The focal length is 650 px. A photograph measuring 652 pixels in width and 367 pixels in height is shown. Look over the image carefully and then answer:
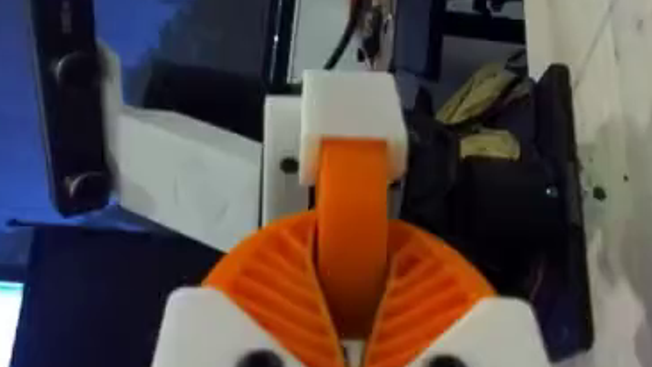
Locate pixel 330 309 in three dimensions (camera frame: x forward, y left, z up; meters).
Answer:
(0.174, -0.001, -0.034)

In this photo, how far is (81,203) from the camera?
0.339 m

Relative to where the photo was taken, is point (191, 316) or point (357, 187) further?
point (357, 187)

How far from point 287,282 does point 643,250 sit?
245 mm

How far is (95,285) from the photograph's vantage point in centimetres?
193.5

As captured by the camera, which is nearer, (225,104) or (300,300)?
(300,300)

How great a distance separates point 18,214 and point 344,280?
2.371 metres

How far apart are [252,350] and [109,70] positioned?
0.687 ft

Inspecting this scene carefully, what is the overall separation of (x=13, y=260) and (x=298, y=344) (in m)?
2.355

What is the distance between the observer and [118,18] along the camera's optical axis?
94.63 inches

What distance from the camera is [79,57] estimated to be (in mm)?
305

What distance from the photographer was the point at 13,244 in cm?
225.8

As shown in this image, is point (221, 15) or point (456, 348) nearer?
point (456, 348)

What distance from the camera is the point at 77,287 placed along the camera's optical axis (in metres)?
1.929

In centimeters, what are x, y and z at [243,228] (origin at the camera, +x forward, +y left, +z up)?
(30.8, 3.9, -2.2)

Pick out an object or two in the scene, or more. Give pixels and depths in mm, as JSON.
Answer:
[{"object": "smooth orange strip", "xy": [357, 216], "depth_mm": 176}]

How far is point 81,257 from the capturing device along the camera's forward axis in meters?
1.964

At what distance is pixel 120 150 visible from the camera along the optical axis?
328mm
